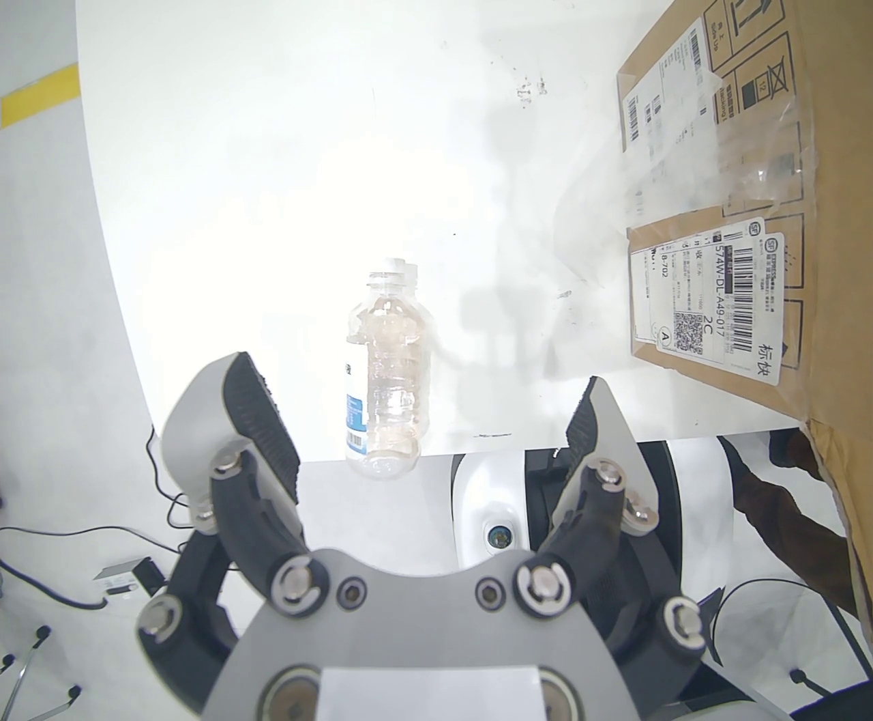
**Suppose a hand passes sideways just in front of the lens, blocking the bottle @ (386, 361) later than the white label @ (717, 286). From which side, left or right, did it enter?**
right

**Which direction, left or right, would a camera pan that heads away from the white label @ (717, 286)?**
left

